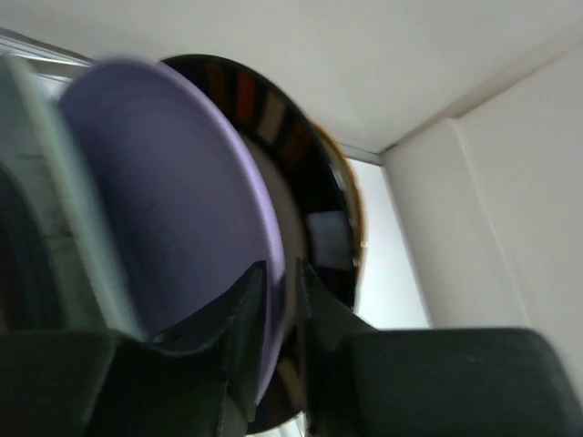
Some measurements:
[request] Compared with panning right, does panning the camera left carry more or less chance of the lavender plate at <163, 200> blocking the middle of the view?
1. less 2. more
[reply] 2. more
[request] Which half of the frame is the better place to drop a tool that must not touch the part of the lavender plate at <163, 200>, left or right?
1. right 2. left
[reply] 1. right
